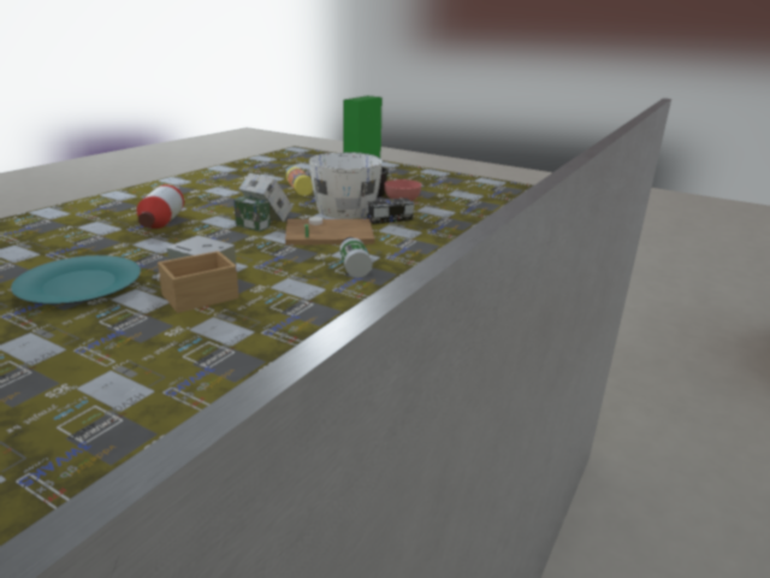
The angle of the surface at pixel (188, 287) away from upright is 0°.
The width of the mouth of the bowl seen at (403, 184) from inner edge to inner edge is 8.7cm.
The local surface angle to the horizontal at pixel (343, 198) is 80°.
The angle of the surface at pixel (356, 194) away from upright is 9°.
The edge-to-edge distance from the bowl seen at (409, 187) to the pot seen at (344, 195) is 5.1cm.
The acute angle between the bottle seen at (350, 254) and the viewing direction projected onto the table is 13°.
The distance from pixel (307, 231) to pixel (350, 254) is 18.8cm.
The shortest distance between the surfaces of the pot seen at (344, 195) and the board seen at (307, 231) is 3.1cm.
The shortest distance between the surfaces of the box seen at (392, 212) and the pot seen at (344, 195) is 1.0cm.
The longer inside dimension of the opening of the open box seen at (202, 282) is 8.9cm.
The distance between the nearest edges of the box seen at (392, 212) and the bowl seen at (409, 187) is 8.1cm.
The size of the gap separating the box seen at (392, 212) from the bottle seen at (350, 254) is 18.5cm.
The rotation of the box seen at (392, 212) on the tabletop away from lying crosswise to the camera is 24°.
